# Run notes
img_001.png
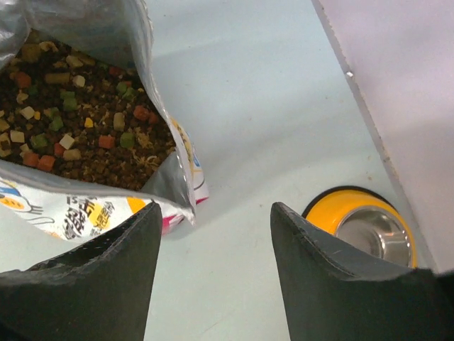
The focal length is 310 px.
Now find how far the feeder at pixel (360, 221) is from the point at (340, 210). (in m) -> ~0.056 m.
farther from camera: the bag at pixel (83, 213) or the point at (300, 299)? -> The bag at pixel (83, 213).
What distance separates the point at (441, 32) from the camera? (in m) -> ~0.426 m.
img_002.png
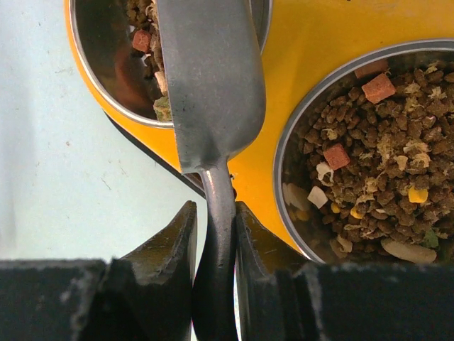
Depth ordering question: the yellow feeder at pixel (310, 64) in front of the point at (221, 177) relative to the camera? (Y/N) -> N.
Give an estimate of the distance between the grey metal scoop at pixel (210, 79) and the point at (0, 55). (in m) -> ~0.307 m.
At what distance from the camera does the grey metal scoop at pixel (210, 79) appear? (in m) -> ~0.113 m.
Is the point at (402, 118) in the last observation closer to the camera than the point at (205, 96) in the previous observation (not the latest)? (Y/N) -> Y.
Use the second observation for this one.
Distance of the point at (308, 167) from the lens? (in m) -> ~0.200 m.
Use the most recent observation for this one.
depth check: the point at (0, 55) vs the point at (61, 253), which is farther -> The point at (61, 253).
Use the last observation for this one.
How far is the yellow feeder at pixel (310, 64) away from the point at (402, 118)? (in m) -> ~0.055 m.
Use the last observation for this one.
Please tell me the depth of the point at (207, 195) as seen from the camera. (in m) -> ~0.122 m.
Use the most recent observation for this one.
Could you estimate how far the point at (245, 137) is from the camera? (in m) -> ~0.123 m.
